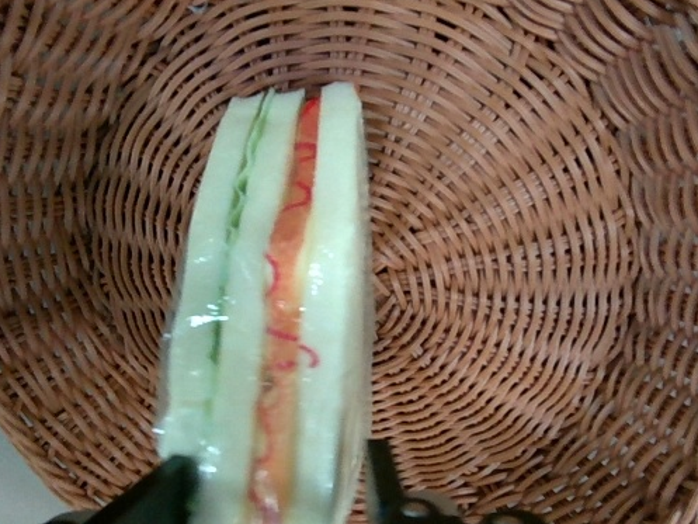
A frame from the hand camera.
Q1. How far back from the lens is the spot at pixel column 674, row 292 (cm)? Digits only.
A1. 18.2

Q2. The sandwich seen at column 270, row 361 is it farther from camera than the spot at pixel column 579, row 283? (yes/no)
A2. no

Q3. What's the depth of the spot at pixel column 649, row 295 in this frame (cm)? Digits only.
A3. 19.1

